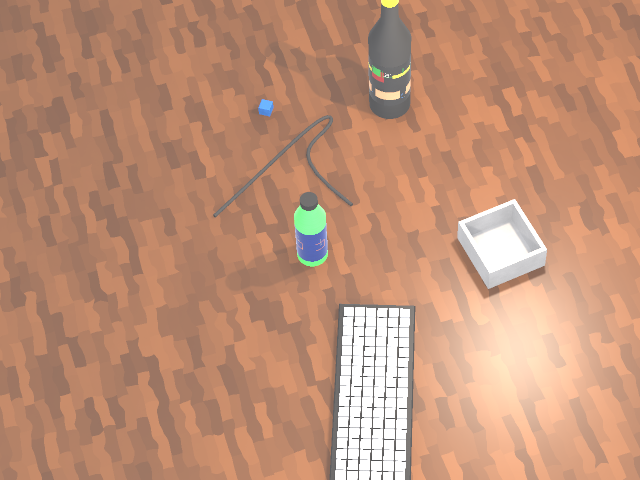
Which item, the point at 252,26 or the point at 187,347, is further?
the point at 252,26

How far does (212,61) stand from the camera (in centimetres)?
318.3

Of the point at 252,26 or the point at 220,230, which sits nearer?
the point at 220,230

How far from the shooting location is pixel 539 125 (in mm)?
3074

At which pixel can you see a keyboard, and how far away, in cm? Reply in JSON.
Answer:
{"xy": [373, 393], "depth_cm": 277.0}

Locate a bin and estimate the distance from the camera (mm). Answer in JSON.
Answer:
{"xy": [501, 243], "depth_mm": 2934}

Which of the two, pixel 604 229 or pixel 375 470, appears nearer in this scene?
pixel 375 470

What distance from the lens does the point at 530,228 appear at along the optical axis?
289.2 cm

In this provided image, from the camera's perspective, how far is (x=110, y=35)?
3227mm

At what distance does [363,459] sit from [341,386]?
136 millimetres

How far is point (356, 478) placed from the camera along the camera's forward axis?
105.70 inches

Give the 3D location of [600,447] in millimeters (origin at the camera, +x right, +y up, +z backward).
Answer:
(453, -335, -2718)

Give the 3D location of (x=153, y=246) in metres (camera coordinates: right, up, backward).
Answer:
(-0.293, -0.011, -2.960)

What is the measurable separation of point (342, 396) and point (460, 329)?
24.0cm

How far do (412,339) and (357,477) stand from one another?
0.269m

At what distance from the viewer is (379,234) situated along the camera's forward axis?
9.701ft

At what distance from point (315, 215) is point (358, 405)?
326 mm

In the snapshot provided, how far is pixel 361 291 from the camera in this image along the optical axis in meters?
2.894

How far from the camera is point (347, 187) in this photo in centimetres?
301.4
